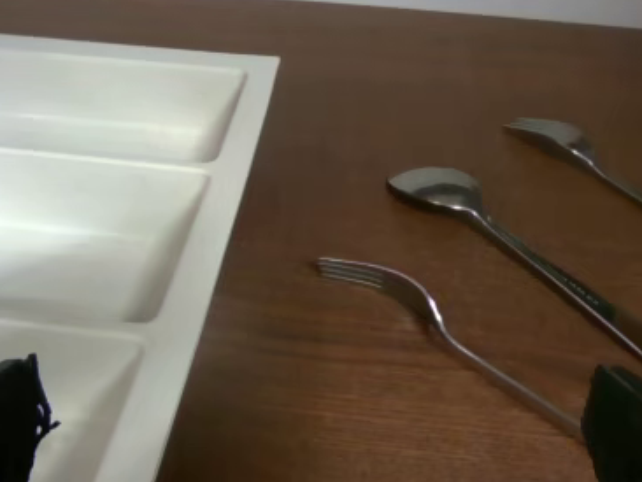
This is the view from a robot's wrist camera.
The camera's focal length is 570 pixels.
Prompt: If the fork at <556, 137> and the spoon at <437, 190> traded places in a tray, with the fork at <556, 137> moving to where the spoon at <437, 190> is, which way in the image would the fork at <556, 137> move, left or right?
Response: Left

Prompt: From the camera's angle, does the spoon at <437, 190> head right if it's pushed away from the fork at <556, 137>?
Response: No

